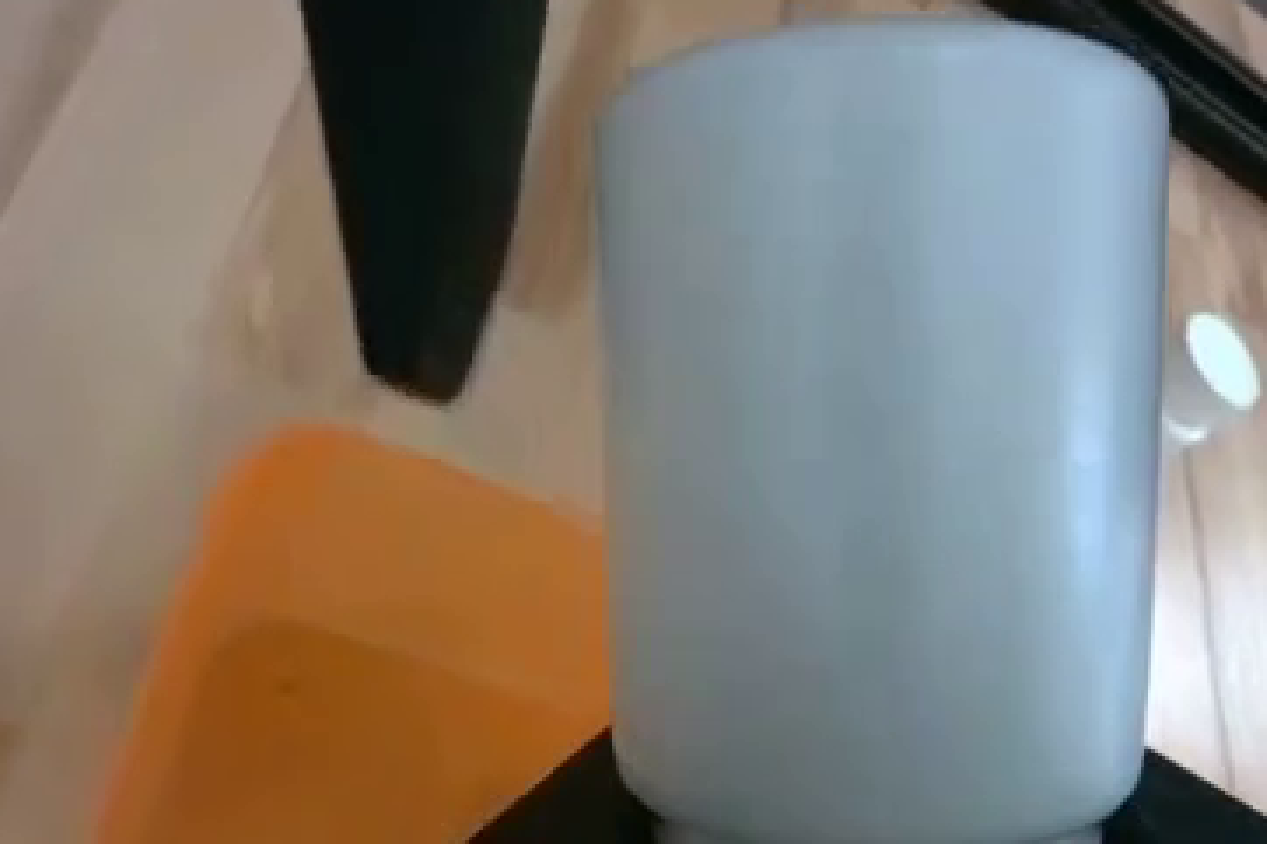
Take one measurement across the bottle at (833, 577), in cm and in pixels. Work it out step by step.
True size: about 4.0 cm
Endpoints: (610, 577), (1149, 577)
Size in the image = 1149 - 610 = 539 px
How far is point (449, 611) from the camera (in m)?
0.269
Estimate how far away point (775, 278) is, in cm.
7.3
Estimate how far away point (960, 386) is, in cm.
7.4
